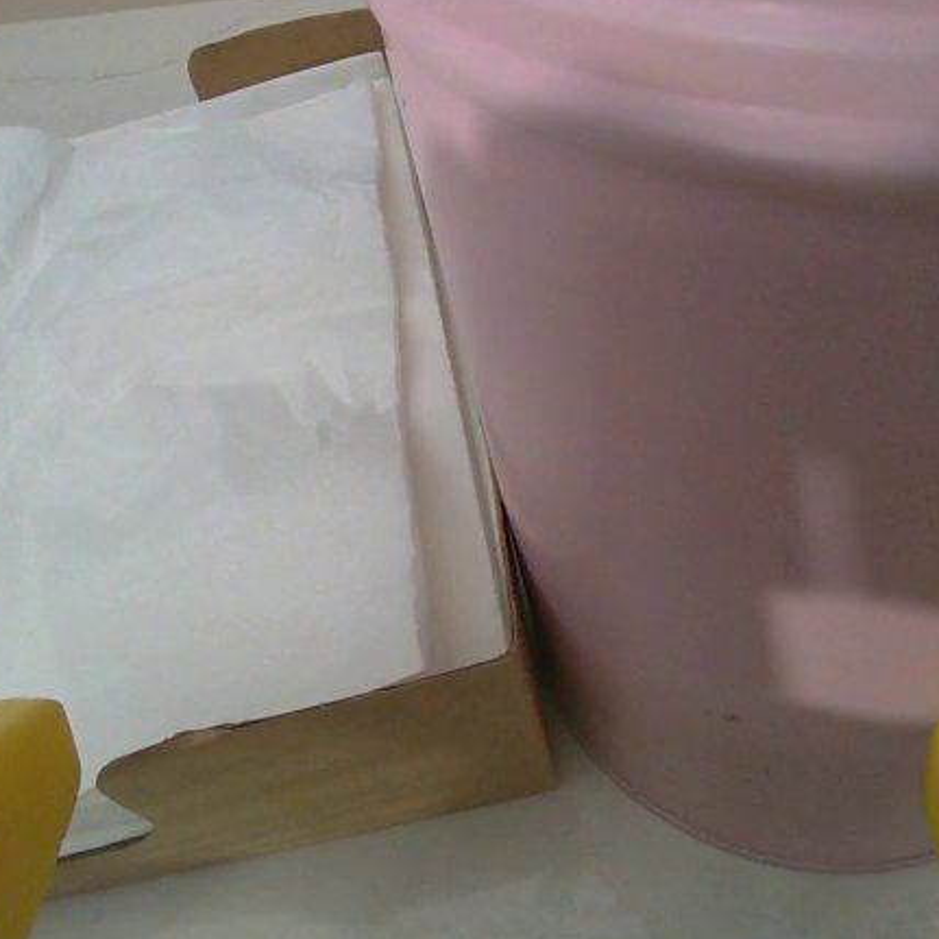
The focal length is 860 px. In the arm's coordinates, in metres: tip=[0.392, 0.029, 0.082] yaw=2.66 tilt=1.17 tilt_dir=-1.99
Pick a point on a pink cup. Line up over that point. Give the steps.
Pink cup: pixel (796, 462)
Spot straight below the gripper: (555, 891)
Error right in the picture ≈ 0.029 m
Error up in the picture ≈ 0.006 m
Picture right, in the arm's axes = (cos(yaw), sin(yaw)) = (cos(2.66), sin(2.66)) = (-0.886, 0.463)
Picture up, in the arm's axes = (-sin(yaw), cos(yaw)) = (-0.463, -0.886)
Move = error right × picture right + error up × picture up = 0.029 × (-0.886, 0.463) + 0.006 × (-0.463, -0.886) = (-0.028, 0.008) m
Target = tip + move = (0.392, 0.029) + (-0.028, 0.008) = (0.364, 0.037) m
Length of the move = √((-0.028)² + 0.008²) = 0.029 m
Lined up to begin with (within 0.02 m)? 0.029 ≥ 0.02, so no
